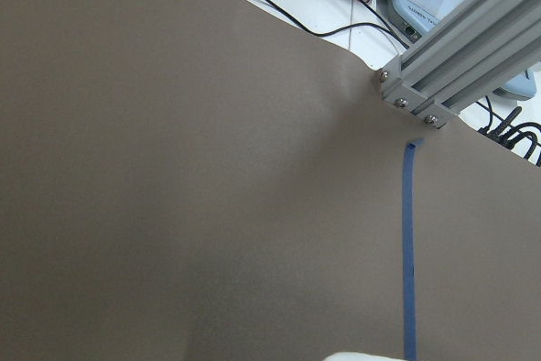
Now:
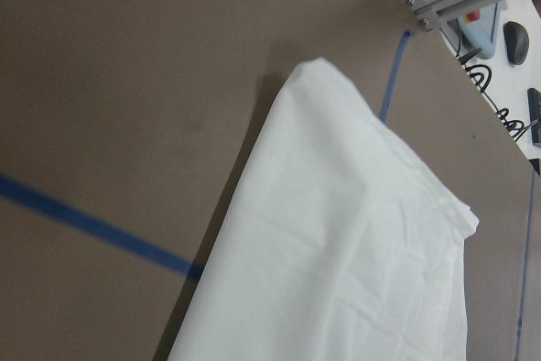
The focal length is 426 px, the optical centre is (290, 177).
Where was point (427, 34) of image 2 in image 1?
[439, 132]
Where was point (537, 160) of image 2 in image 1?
out of view
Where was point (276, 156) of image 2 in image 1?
out of view
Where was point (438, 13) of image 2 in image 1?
[445, 104]
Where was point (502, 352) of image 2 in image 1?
out of view
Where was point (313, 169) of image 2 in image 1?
out of view
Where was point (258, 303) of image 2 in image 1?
out of view
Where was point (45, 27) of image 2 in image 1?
out of view
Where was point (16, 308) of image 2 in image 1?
out of view
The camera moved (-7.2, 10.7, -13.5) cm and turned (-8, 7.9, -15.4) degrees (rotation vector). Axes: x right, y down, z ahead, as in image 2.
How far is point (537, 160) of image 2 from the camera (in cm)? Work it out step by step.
Match in image 1: out of view, so can't triangulate
Depth ≈ 86.9 cm
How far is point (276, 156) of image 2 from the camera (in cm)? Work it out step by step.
Match in image 1: out of view, so can't triangulate
Depth ≈ 32.3 cm
